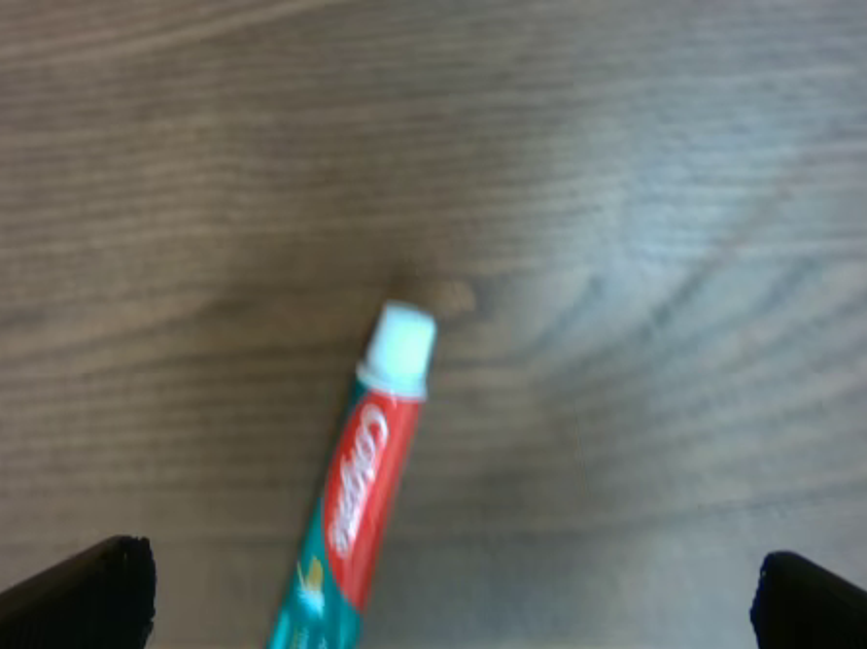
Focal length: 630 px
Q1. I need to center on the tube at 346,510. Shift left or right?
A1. Left

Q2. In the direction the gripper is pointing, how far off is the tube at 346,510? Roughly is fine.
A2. Approximately 8 centimeters

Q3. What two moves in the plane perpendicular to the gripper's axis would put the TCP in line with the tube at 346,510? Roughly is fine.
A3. 3 centimeters left, 6 centimeters down

